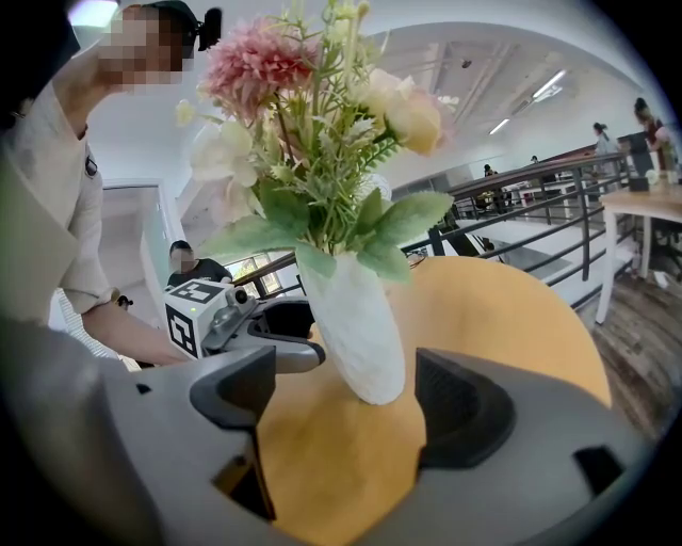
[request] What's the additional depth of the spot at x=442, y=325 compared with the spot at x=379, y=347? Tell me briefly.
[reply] It's 9.4 cm deeper.
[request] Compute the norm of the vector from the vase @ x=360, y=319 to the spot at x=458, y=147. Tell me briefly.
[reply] About 672.0 cm.
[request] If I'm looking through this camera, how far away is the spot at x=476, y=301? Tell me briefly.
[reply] I'd estimate 24.7 cm.
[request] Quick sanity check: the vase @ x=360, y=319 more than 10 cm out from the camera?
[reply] Yep
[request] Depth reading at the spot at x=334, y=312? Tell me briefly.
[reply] Maybe 13.4 cm.
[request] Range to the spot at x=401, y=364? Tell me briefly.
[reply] Estimated at 15.8 cm.
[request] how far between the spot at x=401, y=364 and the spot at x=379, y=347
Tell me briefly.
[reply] 4.5 cm or so.
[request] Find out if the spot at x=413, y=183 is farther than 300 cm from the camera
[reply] Yep
